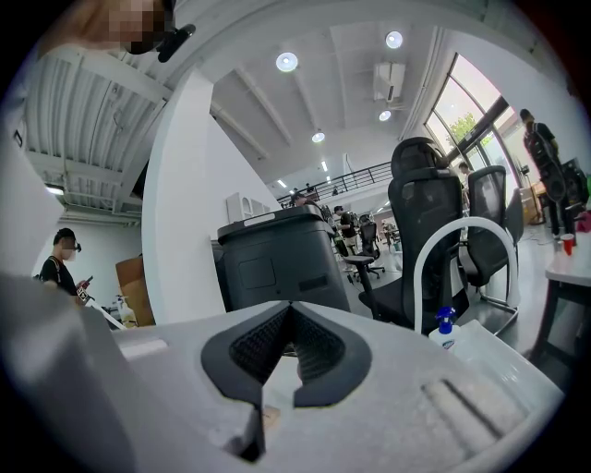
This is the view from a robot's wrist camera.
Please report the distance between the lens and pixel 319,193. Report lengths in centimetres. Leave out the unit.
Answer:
585.9
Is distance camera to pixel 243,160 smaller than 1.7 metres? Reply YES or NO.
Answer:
NO
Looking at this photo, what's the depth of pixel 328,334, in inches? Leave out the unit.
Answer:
2.6
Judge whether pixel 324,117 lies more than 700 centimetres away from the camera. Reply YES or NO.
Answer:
NO
